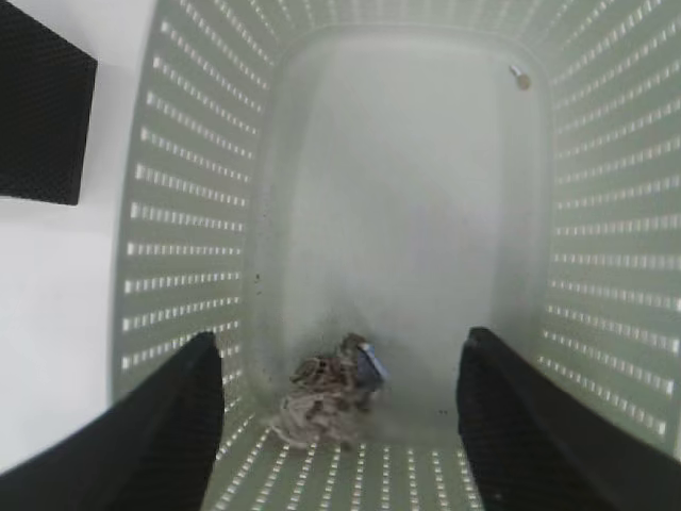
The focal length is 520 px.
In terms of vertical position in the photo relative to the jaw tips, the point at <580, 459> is further down.
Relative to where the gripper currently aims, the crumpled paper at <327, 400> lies 0.3 centimetres to the left and 8.2 centimetres down.
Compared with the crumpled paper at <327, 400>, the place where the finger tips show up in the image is higher.
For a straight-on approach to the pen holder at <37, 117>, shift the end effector 11.9 centimetres to the left and 2.9 centimetres up.
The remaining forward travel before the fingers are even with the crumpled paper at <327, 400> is 7.3 centimetres.
